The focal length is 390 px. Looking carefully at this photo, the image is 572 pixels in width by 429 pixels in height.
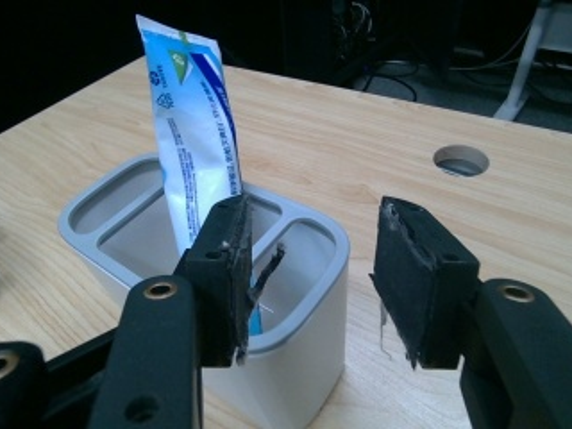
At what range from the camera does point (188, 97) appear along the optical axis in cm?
17.1

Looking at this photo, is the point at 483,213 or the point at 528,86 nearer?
the point at 483,213

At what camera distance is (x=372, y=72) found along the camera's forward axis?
1.836m

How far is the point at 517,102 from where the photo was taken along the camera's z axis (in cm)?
146.4

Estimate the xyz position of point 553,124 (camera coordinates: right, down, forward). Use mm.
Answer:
(995, -336, 1442)

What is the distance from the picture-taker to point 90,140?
0.471 m

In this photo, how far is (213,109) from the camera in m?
0.177

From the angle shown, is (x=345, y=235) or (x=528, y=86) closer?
(x=345, y=235)

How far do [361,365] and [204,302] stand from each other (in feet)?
0.643

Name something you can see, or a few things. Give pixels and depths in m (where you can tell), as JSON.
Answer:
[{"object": "holder", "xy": [299, 295]}, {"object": "tube", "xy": [193, 152], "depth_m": 0.183}]

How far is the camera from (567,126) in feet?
4.684

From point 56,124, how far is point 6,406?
555 millimetres

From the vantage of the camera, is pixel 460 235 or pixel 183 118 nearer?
pixel 183 118

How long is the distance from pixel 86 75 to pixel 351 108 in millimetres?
651

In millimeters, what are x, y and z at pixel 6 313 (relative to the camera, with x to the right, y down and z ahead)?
(-222, 79, 305)

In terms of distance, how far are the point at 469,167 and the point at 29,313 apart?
1.344 feet

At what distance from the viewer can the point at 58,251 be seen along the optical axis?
347 millimetres

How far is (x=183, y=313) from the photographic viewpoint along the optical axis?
0.210ft
